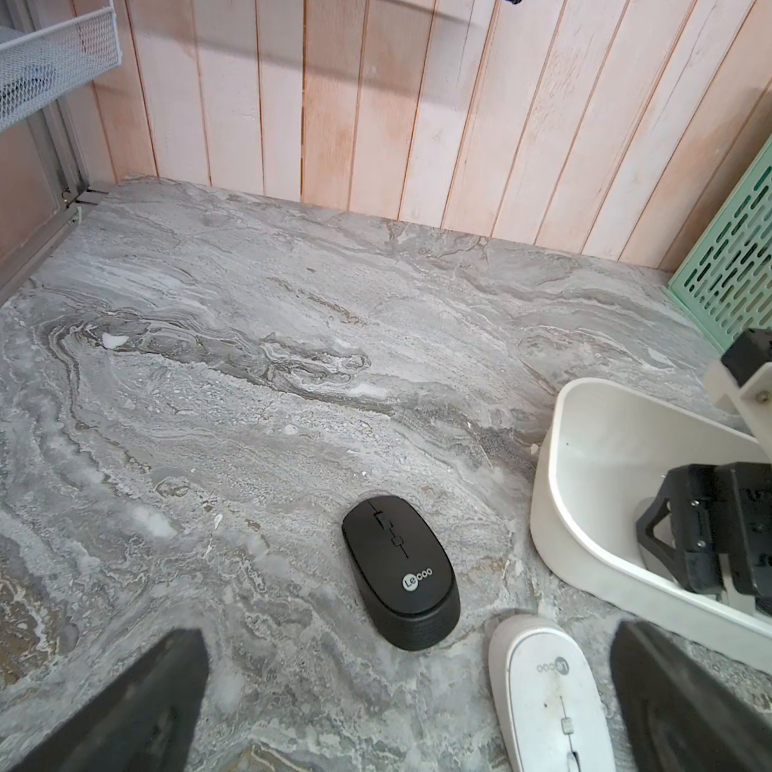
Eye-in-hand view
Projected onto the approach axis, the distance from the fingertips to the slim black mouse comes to twelve centimetres.
